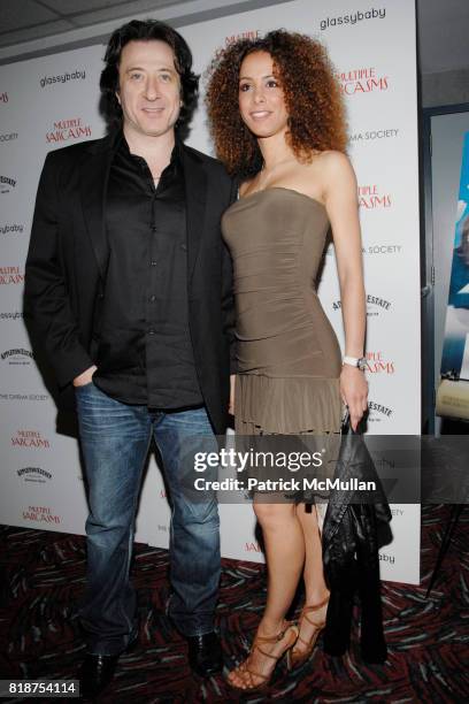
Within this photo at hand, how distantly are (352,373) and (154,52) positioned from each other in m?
1.23

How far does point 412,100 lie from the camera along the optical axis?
2377 millimetres

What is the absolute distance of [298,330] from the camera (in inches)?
72.0

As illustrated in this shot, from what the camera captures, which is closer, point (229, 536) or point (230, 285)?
point (230, 285)

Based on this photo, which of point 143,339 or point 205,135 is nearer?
point 143,339

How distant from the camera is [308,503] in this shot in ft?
6.64

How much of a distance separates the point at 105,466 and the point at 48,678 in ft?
2.55

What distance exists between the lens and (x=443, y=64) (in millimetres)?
5098

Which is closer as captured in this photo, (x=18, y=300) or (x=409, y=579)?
(x=409, y=579)

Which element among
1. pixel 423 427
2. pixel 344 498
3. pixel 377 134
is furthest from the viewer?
pixel 423 427

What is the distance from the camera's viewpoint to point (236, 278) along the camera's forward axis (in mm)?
1944

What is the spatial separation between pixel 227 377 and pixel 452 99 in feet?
14.5

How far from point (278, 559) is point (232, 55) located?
1763 mm

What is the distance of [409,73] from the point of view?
2369 mm

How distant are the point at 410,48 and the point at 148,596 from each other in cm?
258

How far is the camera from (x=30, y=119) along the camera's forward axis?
302 centimetres

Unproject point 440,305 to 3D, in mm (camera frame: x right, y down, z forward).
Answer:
(1893, -427, 5273)

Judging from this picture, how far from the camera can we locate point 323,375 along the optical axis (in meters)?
1.86

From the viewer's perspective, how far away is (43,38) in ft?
10.5

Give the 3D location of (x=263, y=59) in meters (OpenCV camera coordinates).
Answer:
(0.10, -0.97, 1.90)

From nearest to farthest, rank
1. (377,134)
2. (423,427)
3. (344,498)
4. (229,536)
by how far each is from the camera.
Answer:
(344,498) < (377,134) < (229,536) < (423,427)

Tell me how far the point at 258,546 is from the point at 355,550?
3.47 ft

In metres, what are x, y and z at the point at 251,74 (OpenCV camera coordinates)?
(0.06, -0.92, 1.92)
